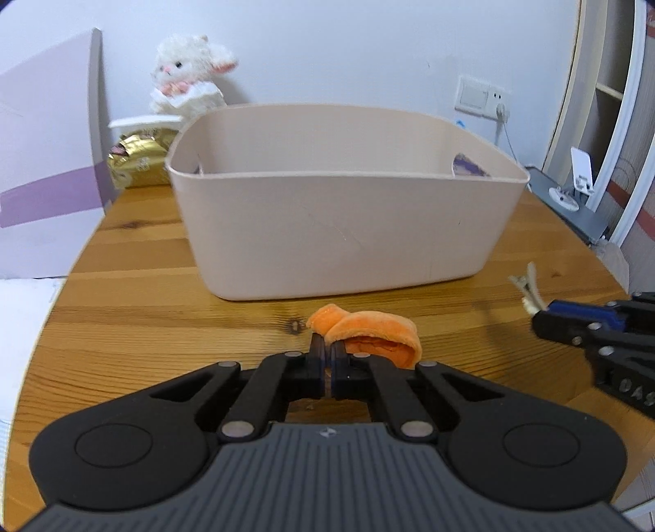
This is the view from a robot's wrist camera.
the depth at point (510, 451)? 0.05 m
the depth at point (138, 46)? 0.40 m
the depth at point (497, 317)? 0.26 m
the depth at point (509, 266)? 0.32 m
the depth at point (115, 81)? 0.43 m
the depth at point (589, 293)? 0.30 m
